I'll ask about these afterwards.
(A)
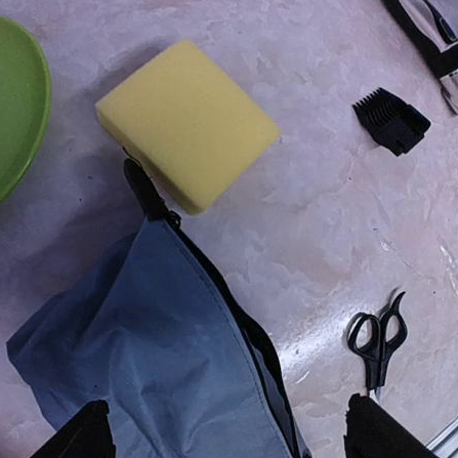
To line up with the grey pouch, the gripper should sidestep left.
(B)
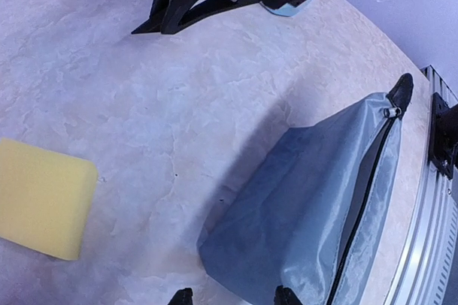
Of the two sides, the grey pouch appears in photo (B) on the right.
